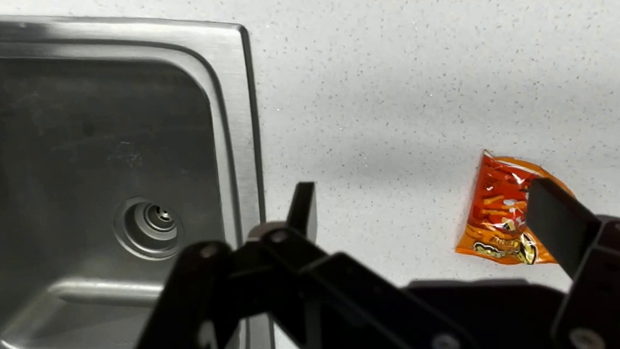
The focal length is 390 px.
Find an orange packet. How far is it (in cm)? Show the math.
Position in the image: (498, 239)
Opposite edges: (503, 263), (530, 163)
Size in pixels = sqrt((530 - 503)^2 + (263 - 163)^2) = 104 px
True size: about 10.5 cm
Distance = focal length * true size / size in pixels = 390 * 10.5 / 104 = 39.4 cm
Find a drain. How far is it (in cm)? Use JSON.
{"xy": [148, 229], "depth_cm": 66.0}
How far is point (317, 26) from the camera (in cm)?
36.5
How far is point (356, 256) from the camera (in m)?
0.458
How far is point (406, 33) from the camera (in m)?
0.362
